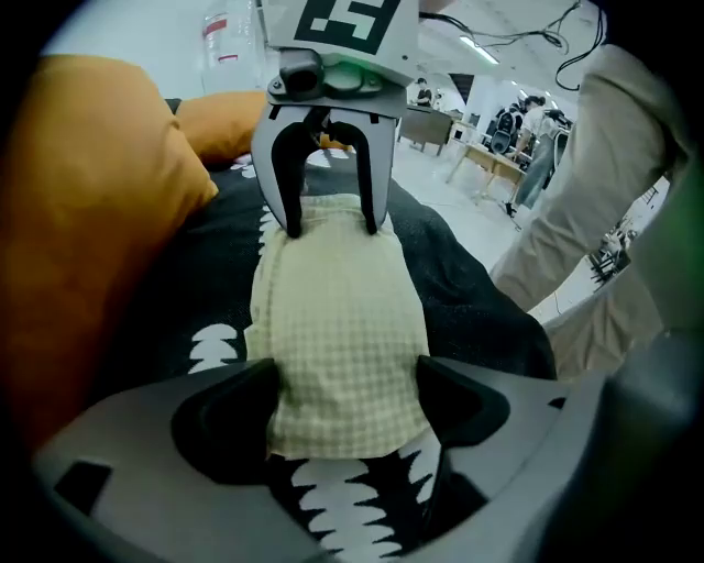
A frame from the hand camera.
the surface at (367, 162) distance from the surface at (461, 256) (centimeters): 19.3
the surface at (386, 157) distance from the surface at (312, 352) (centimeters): 16.6
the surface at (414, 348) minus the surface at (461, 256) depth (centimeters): -11.4
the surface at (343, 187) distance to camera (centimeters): 29.6
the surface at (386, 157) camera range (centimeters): 12.4
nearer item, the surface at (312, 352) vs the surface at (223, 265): surface at (312, 352)
